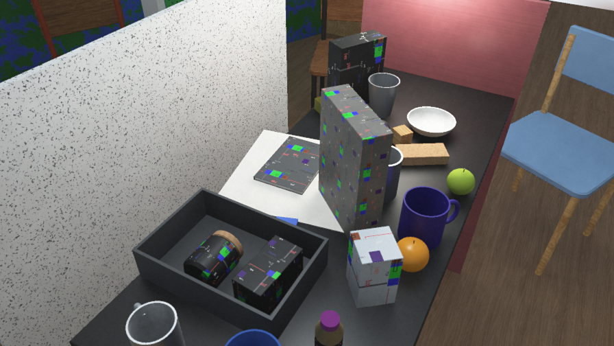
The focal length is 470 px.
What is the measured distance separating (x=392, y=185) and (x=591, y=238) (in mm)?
1571

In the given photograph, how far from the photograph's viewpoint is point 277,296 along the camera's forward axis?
82.6cm

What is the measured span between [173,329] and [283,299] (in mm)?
180

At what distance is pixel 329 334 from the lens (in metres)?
0.716

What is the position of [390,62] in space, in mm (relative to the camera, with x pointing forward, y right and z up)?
(1573, 280, 372)

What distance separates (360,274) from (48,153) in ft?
2.346

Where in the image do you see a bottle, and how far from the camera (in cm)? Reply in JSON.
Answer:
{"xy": [329, 330], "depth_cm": 71.2}

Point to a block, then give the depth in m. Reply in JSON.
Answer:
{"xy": [402, 135], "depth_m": 1.199}

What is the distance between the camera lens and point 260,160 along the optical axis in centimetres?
117.8

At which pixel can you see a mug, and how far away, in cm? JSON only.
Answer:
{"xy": [425, 206], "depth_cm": 99.1}

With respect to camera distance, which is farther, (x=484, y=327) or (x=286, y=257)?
(x=484, y=327)

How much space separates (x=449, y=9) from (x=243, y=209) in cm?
89.5

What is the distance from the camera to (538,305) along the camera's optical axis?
1.839 metres

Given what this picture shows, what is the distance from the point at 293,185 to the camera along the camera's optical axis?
108.9cm

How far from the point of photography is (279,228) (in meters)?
0.922

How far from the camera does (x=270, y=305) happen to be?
81.5cm

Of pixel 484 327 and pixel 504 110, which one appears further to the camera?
pixel 484 327

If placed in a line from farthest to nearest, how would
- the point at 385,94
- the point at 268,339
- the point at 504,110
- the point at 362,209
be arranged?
1. the point at 504,110
2. the point at 385,94
3. the point at 362,209
4. the point at 268,339

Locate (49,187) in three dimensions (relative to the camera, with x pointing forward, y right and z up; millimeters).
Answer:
(1035, -569, -31)

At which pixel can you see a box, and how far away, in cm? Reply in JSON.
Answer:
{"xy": [373, 266], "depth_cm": 77.6}

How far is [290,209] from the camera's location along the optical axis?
104.3 cm
